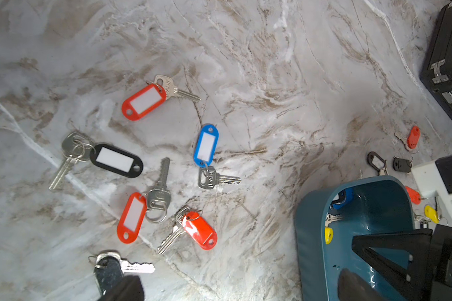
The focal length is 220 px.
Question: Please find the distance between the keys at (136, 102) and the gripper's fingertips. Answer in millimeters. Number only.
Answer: 204

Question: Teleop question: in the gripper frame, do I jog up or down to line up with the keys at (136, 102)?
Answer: up

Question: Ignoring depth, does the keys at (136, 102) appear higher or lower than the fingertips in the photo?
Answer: higher

